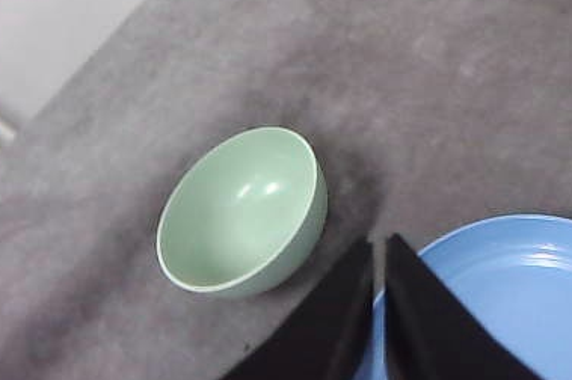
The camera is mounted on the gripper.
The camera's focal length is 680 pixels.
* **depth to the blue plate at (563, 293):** 40.4 centimetres
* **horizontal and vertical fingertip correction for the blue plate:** Right by 11.1 centimetres; down by 18.3 centimetres
